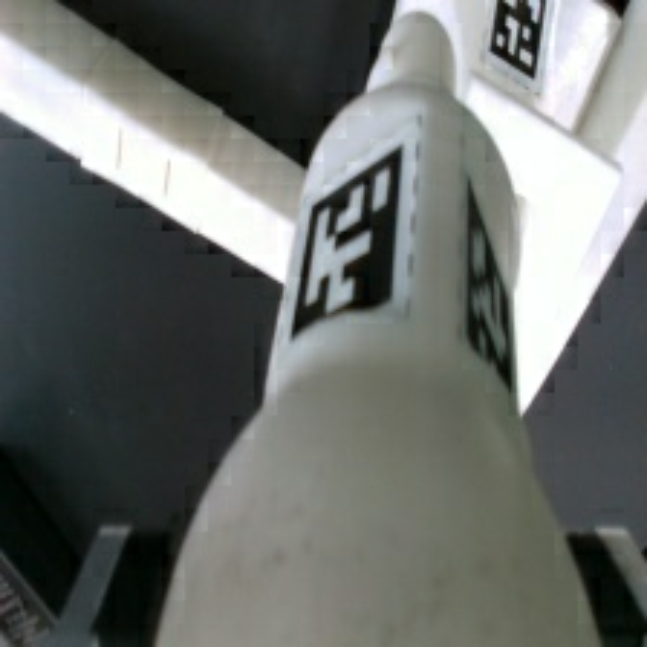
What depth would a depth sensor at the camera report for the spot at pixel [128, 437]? about 299 mm
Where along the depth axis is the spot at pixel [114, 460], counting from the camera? about 308 mm
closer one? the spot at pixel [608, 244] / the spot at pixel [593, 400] the spot at pixel [608, 244]
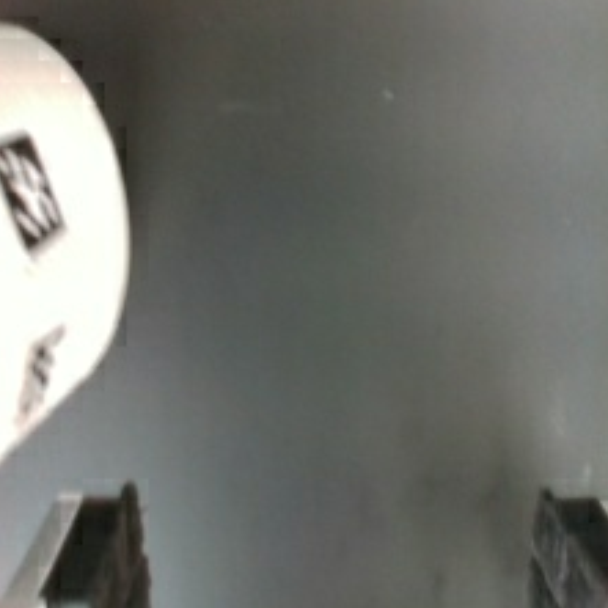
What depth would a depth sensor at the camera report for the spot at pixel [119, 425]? about 206 mm
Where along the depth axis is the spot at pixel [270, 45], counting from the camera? about 183 mm
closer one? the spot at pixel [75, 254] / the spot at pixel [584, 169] the spot at pixel [75, 254]
